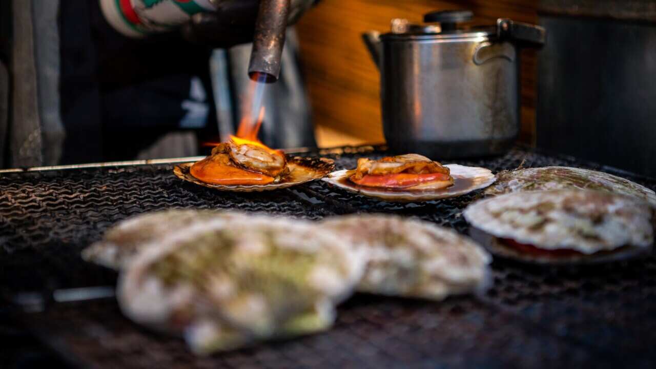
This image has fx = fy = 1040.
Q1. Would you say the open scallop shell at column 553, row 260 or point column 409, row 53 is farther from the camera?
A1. point column 409, row 53

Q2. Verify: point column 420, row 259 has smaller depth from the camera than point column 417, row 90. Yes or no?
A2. Yes.

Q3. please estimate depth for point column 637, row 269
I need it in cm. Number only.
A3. 66.0

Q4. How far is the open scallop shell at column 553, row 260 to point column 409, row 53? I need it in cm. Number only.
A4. 34.5

